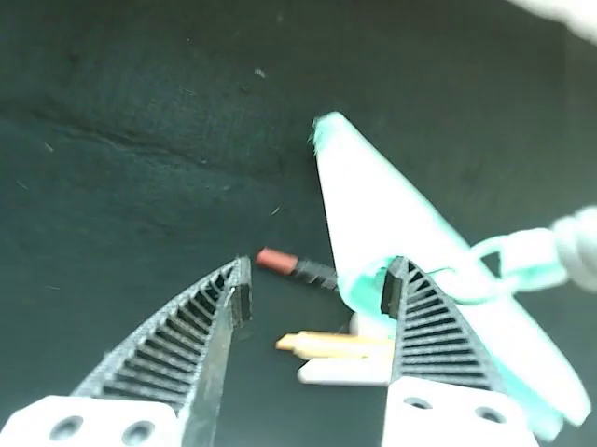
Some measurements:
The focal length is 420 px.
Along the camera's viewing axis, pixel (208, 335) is 10.1 cm out.
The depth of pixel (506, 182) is 30.3 cm.
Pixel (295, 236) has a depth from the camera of 31.7 cm.
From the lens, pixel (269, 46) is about 38.7 cm away.
